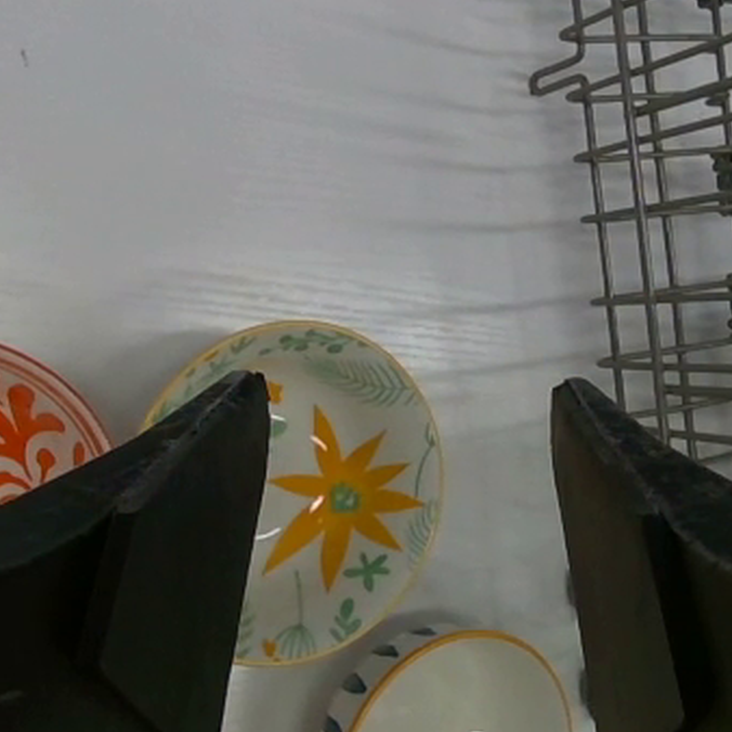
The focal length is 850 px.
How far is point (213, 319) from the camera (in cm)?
33.9
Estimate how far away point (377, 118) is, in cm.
38.4
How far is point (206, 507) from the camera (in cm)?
11.1
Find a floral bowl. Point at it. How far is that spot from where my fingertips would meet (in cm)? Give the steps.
Where the fingertips would meet: pixel (412, 388), depth ≈ 14.9 cm
Floral bowl: pixel (356, 473), depth ≈ 34.8 cm
Forward = object depth - fingertip depth = 34.8 - 14.9 = 19.9 cm
Right of the fingertips ≈ -3.1 cm
Down from the fingertips ≈ 5.6 cm
Distance = √(forward² + right² + down²) = √(19.9² + (-3.1)² + 5.6²) = 20.9 cm
